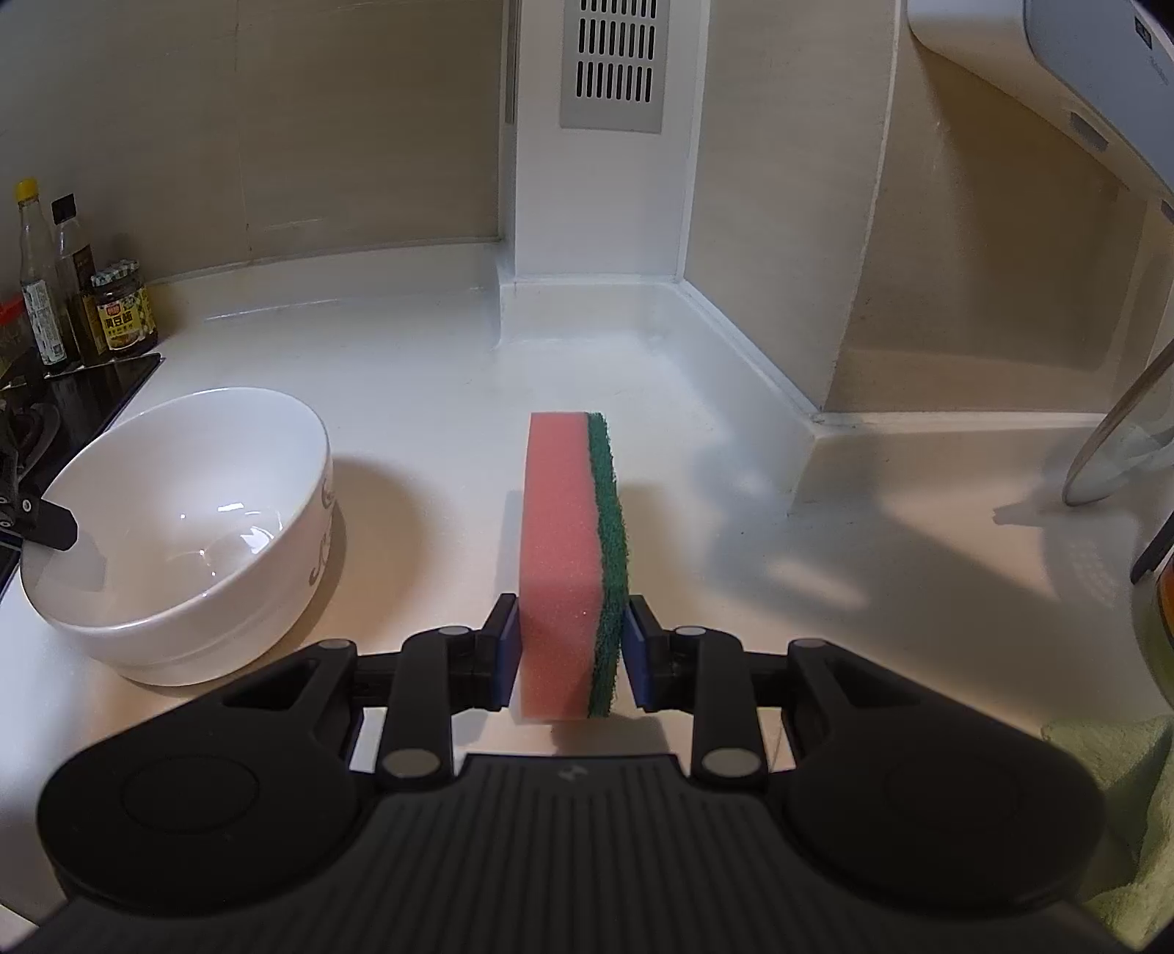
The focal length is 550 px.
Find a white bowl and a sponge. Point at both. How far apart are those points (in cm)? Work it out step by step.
White bowl: pixel (202, 505), depth ~ 25.0 cm
Sponge: pixel (572, 581), depth ~ 13.8 cm
Offset in the image plane ~ 20.4 cm
Depth offset = 25.0 - 13.8 = 11.2 cm
Total distance = sqrt(offset in the image plane**2 + depth offset**2) = sqrt(20.4**2 + 11.2**2) = 23.3 cm
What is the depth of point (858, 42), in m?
0.179
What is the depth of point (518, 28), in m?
0.323
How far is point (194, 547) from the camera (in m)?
0.241
